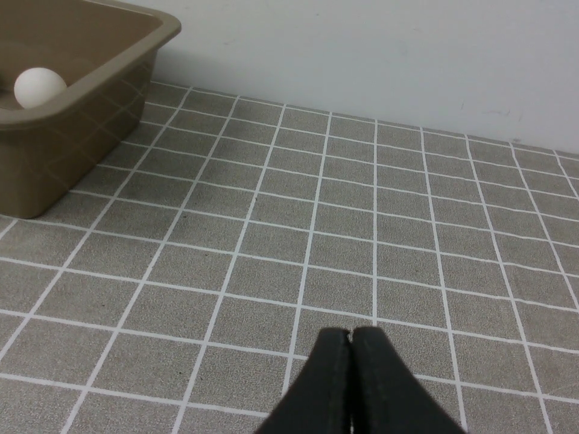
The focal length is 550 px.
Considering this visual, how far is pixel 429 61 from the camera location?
1.746 ft

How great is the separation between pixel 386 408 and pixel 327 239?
1.048 ft

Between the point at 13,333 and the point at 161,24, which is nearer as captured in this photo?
the point at 13,333

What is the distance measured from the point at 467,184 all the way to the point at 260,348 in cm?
27.4

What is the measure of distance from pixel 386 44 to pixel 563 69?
0.567 ft

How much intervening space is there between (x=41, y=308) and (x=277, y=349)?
13.3 cm

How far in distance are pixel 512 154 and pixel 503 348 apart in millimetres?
282

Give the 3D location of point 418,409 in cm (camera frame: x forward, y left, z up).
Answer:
(8.0, -1.9, -2.9)

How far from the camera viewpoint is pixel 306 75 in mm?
559

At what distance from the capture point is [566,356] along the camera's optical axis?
0.33 meters

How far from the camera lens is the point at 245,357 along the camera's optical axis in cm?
30.5

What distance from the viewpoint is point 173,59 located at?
568 mm

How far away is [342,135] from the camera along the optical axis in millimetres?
536

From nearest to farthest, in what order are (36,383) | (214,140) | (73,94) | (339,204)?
(36,383)
(73,94)
(339,204)
(214,140)

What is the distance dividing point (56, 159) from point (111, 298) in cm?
10.1

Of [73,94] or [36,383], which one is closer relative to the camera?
[36,383]

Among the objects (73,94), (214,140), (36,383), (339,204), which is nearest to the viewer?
(36,383)

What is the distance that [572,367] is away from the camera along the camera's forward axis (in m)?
0.33

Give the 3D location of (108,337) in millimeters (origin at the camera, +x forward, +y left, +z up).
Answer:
(306, 98, -66)

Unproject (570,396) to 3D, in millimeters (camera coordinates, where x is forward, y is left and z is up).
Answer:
(307, -163, -105)

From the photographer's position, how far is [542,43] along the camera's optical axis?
0.51 m

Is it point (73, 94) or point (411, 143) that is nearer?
point (73, 94)

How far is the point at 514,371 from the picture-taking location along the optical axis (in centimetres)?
31.7
